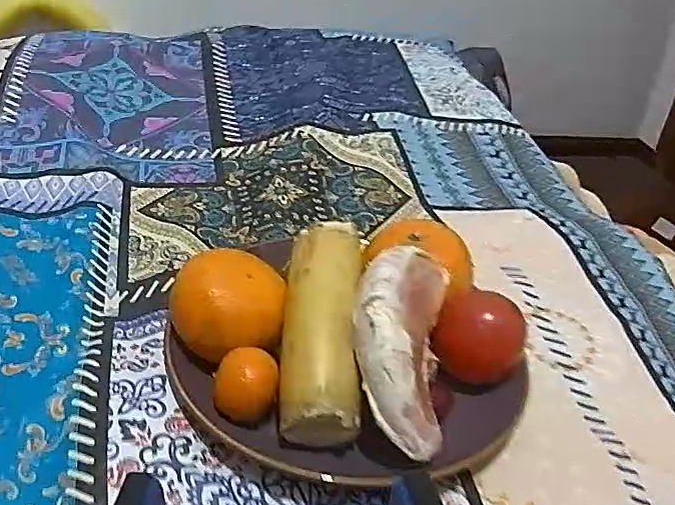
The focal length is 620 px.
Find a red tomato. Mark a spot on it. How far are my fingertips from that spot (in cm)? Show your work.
Where the fingertips would meet: at (280, 491), depth ≈ 13.1 cm
Red tomato: at (477, 339), depth ≈ 29.9 cm
Ahead = object depth - fingertip depth = 29.9 - 13.1 = 16.8 cm
Right of the fingertips ≈ 9.8 cm
Down from the fingertips ≈ -3.1 cm
Distance = √(ahead² + right² + down²) = √(16.8² + 9.8² + (-3.1)²) = 19.7 cm
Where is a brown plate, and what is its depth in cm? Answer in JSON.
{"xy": [477, 429], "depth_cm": 28.5}
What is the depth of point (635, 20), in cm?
161.1
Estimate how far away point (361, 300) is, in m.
0.270
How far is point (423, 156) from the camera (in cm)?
51.7
